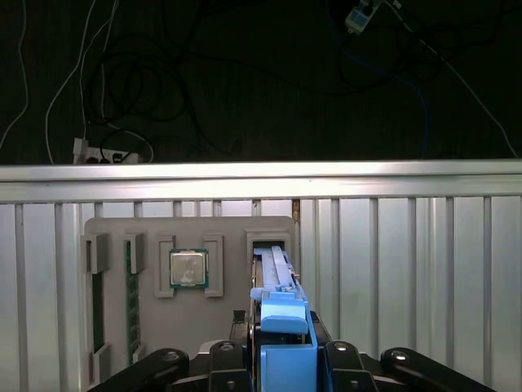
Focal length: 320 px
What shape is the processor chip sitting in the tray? It is roughly square.
Find the true width of the square silver processor chip at column 188, row 268. Somewhere near 3.6 centimeters.
what is distance between the grey moulded fixture tray at column 232, row 230 and the square silver processor chip at column 188, row 268 approx 5.5 centimeters
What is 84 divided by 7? 12
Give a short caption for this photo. Blue gripper over a computer parts tray
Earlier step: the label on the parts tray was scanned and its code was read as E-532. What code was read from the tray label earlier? The code read from the label was E-532.
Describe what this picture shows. A gripper with blue fingers is over a grey tray holding computer parts on a ribbed metal surface, with cables on the dark floor beyond.
